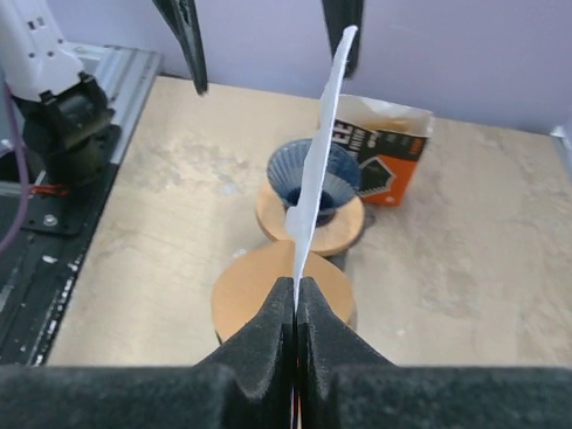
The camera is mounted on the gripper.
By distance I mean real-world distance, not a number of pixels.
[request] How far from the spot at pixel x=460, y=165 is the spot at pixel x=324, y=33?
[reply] about 30.5 cm
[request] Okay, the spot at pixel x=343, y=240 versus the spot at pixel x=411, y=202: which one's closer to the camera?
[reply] the spot at pixel x=343, y=240
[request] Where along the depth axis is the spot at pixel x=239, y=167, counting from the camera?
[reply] about 66.9 cm
